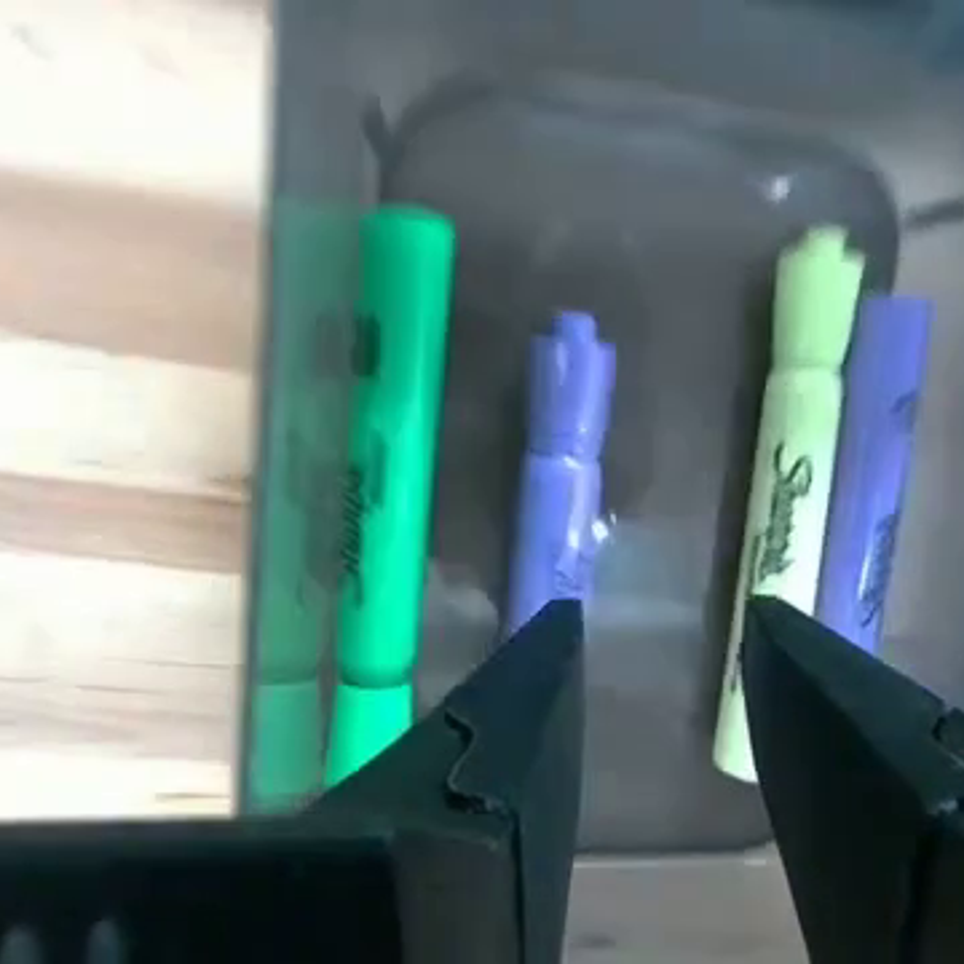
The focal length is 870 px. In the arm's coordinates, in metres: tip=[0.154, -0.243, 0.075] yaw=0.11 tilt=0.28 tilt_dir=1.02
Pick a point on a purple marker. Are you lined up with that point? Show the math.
Purple marker: pixel (560, 483)
Going straight down, the gripper lands at: (576, 515)
Offset right in the picture ≈ -0.003 m
Offset up in the picture ≈ 0.007 m
Picture right, in the arm's axes = (cos(yaw), sin(yaw)) = (cos(0.11), sin(0.11)) = (0.994, 0.110)
Picture up, in the arm's axes = (-sin(yaw), cos(yaw)) = (-0.110, 0.994)
Move = offset right × picture right + offset up × picture up = -0.003 × (0.994, 0.110) + 0.007 × (-0.110, 0.994) = (-0.004, 0.007) m
New position = tip + move = (0.154, -0.243) + (-0.004, 0.007) = (0.150, -0.236) m
Length of the move = √((-0.004)² + 0.007²) = 0.008 m
Lined up (within 0.02 m)? 0.008 < 0.02, so yes
